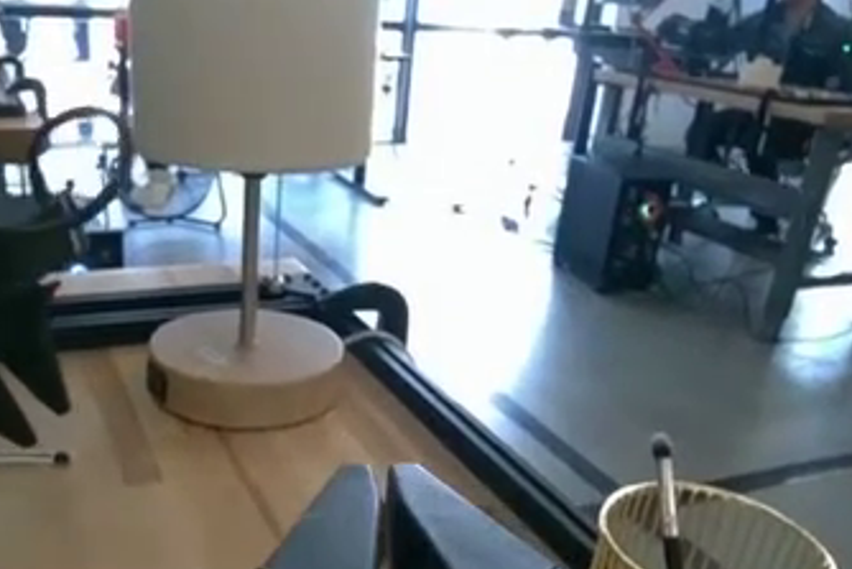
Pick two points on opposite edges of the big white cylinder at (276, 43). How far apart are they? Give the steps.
Physical size ≈ 14.3 cm
Endpoints: (131, 43), (376, 43)
Size in pixels = 376 − 131 = 245 px
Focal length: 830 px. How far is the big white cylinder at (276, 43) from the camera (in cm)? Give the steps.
Distance = focal length × physical size ÷ size in pixels = 830 × 14.3 ÷ 245 = 48.4 cm
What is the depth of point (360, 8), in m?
0.472
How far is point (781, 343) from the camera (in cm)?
304.3
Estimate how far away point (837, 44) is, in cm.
305.9
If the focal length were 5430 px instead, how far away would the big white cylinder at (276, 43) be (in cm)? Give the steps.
Distance = focal length × physical size ÷ size in pixels = 5430 × 14.3 ÷ 245 = 316.9 cm
